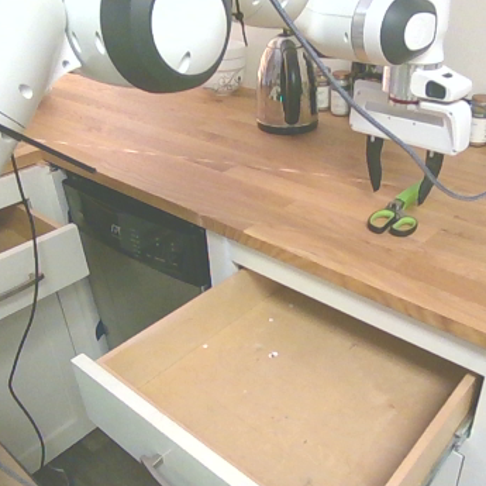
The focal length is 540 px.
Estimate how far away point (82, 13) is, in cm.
38.7
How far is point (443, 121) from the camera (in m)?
0.784
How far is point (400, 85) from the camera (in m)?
0.778
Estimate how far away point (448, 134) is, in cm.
78.2
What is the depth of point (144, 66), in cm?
38.2
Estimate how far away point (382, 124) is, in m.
0.854
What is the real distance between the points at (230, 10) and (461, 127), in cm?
46.0
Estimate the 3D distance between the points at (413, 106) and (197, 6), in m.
0.494
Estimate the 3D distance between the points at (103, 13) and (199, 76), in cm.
7.8
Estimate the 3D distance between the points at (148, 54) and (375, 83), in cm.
55.0
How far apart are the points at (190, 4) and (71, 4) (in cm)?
9.3
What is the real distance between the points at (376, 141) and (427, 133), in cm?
9.9
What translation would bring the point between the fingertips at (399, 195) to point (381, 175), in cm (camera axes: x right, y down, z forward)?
-2.9, -3.5, 1.1
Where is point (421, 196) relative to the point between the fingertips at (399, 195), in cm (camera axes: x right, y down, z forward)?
2.7, 0.7, -4.3
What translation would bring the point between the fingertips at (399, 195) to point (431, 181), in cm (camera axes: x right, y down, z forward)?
4.0, -1.6, -5.3
